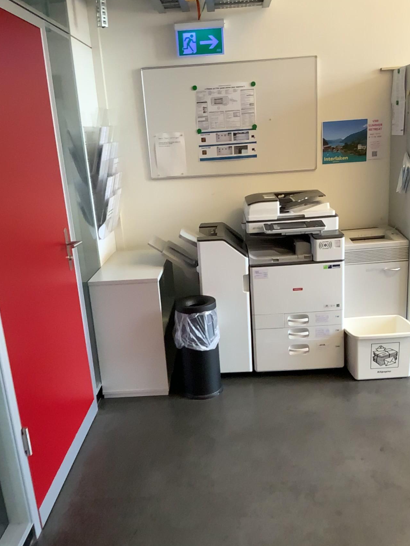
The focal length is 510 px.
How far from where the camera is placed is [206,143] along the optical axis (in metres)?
3.66

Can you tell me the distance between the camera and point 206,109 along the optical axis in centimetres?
359

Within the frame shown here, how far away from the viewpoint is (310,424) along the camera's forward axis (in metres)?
2.80

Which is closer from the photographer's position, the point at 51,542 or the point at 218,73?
the point at 51,542

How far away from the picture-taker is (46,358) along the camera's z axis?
2369 millimetres

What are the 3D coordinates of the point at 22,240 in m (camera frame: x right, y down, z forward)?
(-0.76, -0.14, 2.16)

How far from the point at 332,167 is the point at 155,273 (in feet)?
5.08

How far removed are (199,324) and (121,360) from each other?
547 millimetres

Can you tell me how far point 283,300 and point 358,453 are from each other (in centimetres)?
105

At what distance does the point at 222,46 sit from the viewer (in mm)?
3490

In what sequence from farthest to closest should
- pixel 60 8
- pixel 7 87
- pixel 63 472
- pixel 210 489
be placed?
pixel 60 8 → pixel 63 472 → pixel 210 489 → pixel 7 87

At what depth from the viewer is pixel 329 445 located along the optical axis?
259cm

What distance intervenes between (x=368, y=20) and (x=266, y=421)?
2681 millimetres

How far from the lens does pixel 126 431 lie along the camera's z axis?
2.86 meters

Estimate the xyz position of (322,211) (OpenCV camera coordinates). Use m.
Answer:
(0.75, -0.40, 3.27)

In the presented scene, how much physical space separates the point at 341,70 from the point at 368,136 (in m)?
0.48

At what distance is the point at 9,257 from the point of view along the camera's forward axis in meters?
2.03

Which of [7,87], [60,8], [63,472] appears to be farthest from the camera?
[60,8]

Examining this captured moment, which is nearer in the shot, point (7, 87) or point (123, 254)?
point (7, 87)

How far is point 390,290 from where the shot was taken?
3.42 metres

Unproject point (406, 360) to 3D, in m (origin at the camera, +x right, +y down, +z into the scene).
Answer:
(1.28, 0.56, 3.23)

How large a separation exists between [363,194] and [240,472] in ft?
7.28

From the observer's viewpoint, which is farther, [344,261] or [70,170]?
[344,261]
